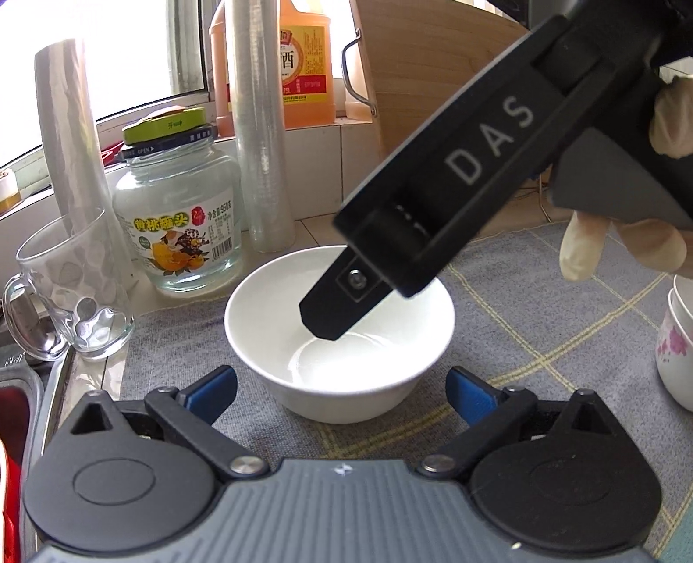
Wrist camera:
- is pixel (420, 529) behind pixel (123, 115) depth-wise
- Nope.
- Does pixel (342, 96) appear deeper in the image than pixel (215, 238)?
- Yep.
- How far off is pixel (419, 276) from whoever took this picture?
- The camera is 51 millimetres from pixel (419, 276).
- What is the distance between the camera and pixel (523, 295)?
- Maybe 242 millimetres.
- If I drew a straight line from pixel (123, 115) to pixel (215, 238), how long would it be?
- Roughly 279 millimetres.
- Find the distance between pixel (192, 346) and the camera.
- Somewhere near 201 millimetres.
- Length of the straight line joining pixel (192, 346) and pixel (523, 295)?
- Somewhere around 256 millimetres.
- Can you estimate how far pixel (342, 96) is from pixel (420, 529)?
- Straight line: 448 millimetres.
